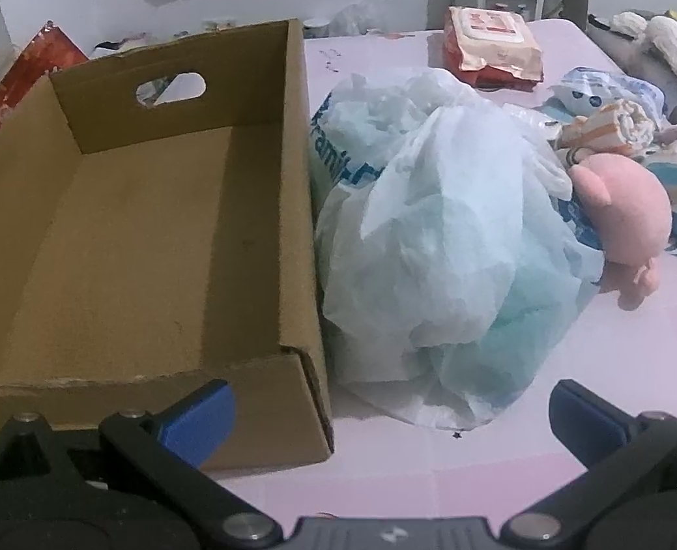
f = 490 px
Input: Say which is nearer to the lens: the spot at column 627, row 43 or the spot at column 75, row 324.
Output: the spot at column 75, row 324
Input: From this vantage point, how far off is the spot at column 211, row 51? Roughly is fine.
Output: 0.44 m
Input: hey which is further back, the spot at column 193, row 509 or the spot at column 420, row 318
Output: the spot at column 420, row 318
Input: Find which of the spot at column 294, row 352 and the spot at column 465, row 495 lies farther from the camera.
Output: the spot at column 465, row 495
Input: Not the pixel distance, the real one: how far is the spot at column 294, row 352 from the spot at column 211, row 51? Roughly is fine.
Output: 0.37 m
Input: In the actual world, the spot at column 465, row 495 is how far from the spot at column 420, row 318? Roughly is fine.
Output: 0.10 m
